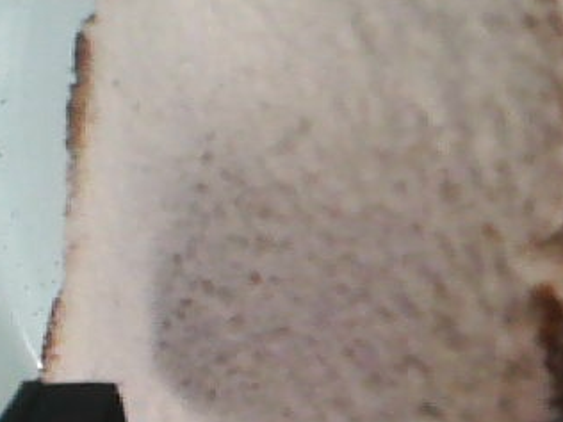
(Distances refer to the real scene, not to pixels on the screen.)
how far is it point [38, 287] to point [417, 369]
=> 6.6 inches.
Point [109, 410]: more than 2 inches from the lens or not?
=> Yes.
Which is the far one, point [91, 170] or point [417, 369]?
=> Point [91, 170].
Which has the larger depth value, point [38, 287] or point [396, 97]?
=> Point [38, 287].
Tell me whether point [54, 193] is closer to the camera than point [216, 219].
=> No.
